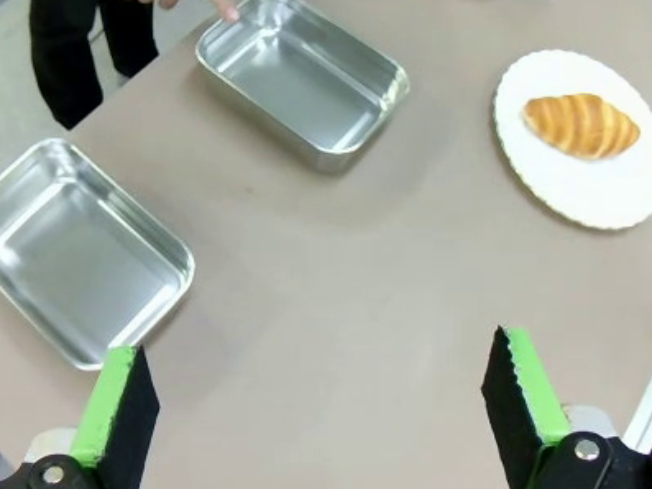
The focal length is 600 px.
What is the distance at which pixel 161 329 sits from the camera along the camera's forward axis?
0.482 meters

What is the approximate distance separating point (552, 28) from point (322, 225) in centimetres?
40.8

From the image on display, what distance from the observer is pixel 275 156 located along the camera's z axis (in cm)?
55.5

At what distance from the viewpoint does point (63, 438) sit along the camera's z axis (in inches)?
4.19

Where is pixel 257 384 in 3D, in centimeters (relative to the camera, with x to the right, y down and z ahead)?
(-5.5, 11.6, 47.9)

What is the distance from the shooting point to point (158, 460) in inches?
17.49

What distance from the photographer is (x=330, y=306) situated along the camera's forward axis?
51.2 centimetres

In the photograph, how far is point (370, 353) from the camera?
0.503 metres

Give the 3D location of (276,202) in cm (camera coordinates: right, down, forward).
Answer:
(-4.5, -3.8, 53.9)

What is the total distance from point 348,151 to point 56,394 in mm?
323

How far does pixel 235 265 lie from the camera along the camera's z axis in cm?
51.2

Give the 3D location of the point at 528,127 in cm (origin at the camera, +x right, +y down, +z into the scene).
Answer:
(21.7, -12.1, 60.3)

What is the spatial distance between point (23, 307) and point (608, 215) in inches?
21.98

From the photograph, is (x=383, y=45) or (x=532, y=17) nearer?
(x=383, y=45)

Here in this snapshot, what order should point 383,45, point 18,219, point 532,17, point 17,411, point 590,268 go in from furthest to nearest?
point 532,17 > point 383,45 > point 590,268 > point 18,219 > point 17,411

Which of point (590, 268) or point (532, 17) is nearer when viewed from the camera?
point (590, 268)

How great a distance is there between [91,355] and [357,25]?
44.0cm

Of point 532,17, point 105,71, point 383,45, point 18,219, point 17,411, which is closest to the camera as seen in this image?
point 17,411

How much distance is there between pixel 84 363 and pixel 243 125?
269 millimetres

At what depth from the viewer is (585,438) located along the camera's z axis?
0.319 feet

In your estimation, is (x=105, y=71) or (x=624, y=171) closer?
(x=624, y=171)

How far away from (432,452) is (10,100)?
156.3cm

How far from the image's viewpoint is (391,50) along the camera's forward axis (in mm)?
624
